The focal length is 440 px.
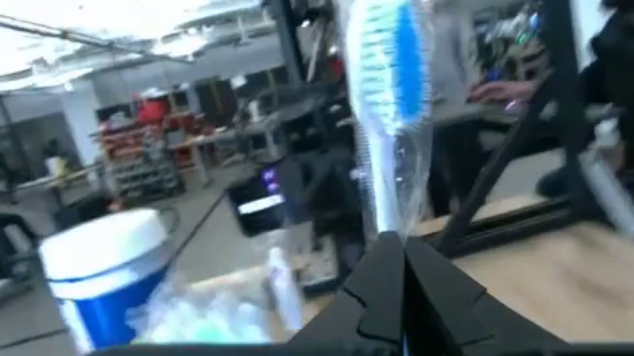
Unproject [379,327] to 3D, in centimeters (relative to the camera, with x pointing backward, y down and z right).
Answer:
(-6.2, 2.1, 0.9)

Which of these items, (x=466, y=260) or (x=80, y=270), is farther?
(x=466, y=260)

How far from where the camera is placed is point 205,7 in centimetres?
468.2

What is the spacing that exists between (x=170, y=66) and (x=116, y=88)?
0.588 metres

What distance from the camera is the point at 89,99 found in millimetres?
4735

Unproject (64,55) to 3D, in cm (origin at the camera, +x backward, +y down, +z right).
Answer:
(-470.7, -124.9, -256.7)

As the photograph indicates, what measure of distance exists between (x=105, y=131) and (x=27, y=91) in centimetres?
82.4

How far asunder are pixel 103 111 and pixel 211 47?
129.0 centimetres

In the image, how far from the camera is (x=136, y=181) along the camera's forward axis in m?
4.767

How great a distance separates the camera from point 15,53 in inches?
182.08

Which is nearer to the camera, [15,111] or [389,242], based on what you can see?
[389,242]

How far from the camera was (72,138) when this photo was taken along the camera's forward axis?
4.703 metres

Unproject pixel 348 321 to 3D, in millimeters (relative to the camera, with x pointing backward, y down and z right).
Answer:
(-64, 21, 5)

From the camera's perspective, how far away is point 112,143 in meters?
4.736

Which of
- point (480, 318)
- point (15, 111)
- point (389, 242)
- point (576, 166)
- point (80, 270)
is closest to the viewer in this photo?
point (480, 318)

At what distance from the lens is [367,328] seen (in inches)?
2.43

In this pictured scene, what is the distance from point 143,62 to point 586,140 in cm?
487.0

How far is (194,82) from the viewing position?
4844 millimetres

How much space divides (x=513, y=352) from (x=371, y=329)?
2.2 cm

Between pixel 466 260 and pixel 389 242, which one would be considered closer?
pixel 389 242

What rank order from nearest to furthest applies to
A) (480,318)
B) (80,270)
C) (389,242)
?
(480,318)
(389,242)
(80,270)

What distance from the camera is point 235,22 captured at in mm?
4873
